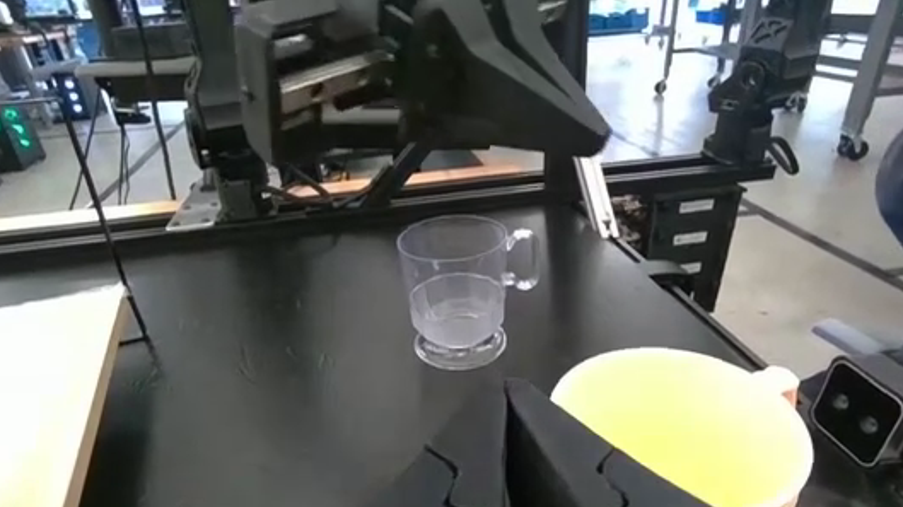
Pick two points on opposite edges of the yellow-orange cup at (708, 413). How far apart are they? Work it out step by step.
Real size ≈ 8.1 cm
Edge pixels: (606, 353), (807, 472)
Size in the image = √((807 - 606)² + (472 - 353)²) = 234 px
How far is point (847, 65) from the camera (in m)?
3.990
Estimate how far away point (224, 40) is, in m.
0.511
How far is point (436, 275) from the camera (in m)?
0.359
